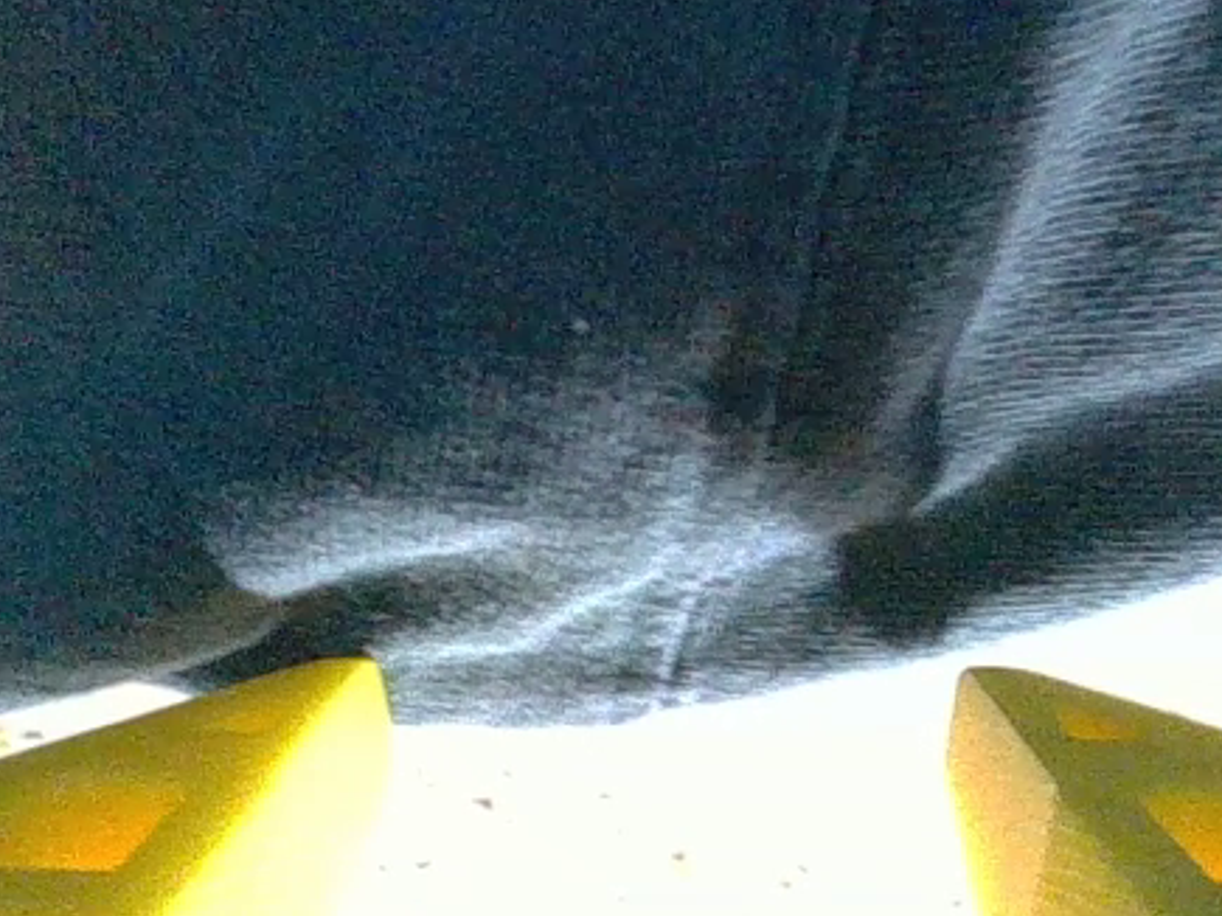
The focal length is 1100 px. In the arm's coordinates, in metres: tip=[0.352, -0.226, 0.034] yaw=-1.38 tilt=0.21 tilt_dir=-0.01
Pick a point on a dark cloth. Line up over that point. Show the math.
Dark cloth: pixel (459, 68)
Spot straight below the gripper: (664, 679)
Error right in the picture ~ -0.014 m
Error up in the picture ~ 0.055 m
Picture right, in the arm's axes = (cos(yaw), sin(yaw)) = (cos(-1.38), sin(-1.38)) = (0.190, -0.982)
Picture up, in the arm's axes = (-sin(yaw), cos(yaw)) = (0.982, 0.190)
Move = error right * picture right + error up * picture up = -0.014 * (0.190, -0.982) + 0.055 * (0.982, 0.190) = (0.051, 0.024) m
New position = tip + move = (0.352, -0.226) + (0.051, 0.024) = (0.403, -0.202) m
Distance to move = sqrt(0.051**2 + 0.024**2) = 0.056 m
Lined up already (within 0.02 m)? 0.056 >= 0.02, so no
